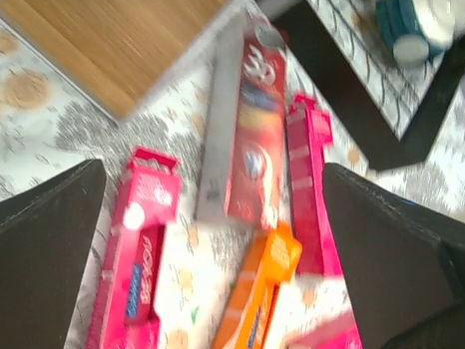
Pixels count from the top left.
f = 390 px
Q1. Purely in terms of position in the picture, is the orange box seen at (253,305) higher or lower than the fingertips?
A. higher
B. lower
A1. B

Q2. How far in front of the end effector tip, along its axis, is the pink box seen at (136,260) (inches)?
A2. 0.5 in.

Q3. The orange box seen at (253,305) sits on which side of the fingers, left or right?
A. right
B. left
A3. A

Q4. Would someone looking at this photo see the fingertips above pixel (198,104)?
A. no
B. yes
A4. A

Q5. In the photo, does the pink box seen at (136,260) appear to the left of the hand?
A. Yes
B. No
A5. A

